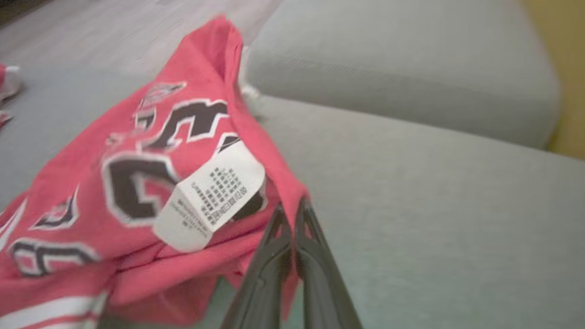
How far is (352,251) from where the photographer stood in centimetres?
17.4

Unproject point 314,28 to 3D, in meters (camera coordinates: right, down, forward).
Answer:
(0.038, -0.240, 0.461)

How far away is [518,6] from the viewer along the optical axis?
0.54 metres

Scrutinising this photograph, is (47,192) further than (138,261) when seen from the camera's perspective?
Yes

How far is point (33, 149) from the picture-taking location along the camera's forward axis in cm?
25.1

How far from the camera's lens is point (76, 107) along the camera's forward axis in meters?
0.30

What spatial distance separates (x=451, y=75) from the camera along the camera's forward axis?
0.40 meters

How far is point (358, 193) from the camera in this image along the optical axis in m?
0.21

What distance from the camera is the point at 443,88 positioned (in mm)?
402

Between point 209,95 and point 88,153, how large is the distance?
0.419ft

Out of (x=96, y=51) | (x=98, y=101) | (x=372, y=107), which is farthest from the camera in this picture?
(x=96, y=51)

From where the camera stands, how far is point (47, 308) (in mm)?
108

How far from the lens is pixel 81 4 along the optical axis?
1519 mm

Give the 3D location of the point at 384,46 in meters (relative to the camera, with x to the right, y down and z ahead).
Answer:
(0.152, -0.195, 0.429)

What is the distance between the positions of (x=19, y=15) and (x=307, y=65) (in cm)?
214.4

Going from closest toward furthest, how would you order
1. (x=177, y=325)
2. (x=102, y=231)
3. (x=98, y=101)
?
1. (x=102, y=231)
2. (x=177, y=325)
3. (x=98, y=101)

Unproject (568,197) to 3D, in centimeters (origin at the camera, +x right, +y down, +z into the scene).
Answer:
(24.9, 2.9, 21.3)

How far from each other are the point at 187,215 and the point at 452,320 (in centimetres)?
17.1

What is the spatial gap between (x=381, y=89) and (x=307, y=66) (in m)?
0.13

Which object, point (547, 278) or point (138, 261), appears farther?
point (547, 278)

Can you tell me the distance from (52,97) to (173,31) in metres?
1.12

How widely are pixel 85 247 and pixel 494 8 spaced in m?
0.72

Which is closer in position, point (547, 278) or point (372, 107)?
point (547, 278)
